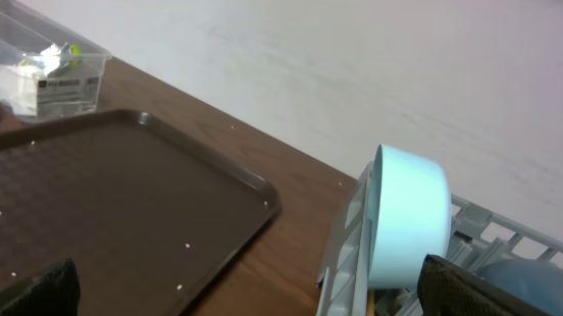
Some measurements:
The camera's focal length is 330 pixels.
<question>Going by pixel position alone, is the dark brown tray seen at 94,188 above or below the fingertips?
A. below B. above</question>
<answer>B</answer>
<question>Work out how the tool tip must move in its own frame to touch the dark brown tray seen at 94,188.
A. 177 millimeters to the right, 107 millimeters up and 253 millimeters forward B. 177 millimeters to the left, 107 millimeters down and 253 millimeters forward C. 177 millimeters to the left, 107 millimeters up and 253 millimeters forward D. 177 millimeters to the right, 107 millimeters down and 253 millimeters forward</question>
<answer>B</answer>
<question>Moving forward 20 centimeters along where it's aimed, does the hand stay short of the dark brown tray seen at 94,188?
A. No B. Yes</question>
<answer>B</answer>
